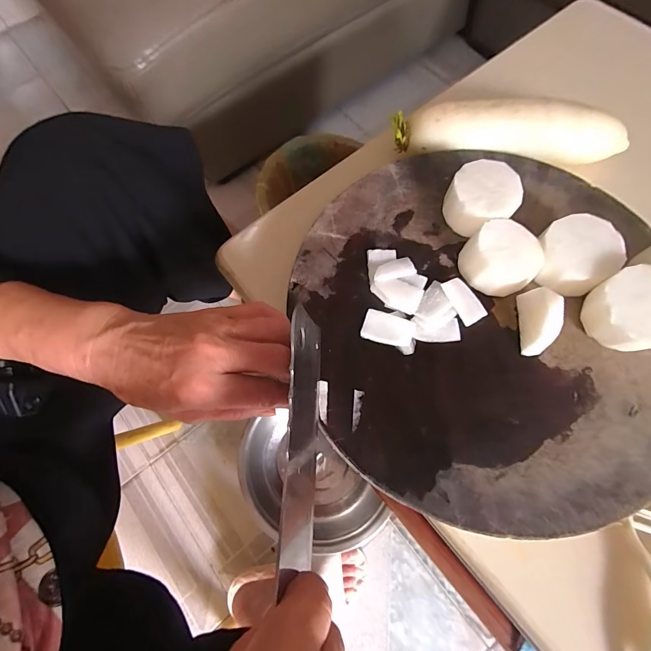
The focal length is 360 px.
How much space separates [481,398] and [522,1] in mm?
1059

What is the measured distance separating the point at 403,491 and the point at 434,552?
1.313 ft

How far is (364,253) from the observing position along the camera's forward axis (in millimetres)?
297

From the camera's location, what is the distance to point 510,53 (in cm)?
44.9

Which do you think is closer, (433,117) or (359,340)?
(359,340)

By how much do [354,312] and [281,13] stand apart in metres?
0.70

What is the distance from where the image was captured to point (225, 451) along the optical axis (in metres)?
0.70

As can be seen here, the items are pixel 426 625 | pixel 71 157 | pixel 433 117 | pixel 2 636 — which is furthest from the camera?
pixel 426 625

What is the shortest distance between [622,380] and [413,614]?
60.0 centimetres

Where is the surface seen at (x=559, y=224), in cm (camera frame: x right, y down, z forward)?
(17.3, -7.5, 27.7)

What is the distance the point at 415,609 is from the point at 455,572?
6.96 inches

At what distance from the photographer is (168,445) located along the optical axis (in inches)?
28.11

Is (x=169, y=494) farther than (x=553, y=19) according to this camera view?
Yes

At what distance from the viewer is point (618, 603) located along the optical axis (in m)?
0.25

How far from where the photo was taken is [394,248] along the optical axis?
0.30 meters

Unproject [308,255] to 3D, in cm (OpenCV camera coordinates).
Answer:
(-1.5, -5.8, 29.6)

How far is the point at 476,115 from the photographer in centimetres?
33.4

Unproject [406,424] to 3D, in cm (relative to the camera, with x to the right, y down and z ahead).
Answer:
(5.5, 6.9, 25.2)

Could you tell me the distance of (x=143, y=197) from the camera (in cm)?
31.2

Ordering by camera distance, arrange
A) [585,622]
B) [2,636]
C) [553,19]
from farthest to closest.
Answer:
[553,19] → [585,622] → [2,636]

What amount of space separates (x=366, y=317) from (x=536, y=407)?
132 millimetres

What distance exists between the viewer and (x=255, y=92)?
78.6 centimetres

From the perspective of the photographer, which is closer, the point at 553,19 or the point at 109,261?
the point at 109,261
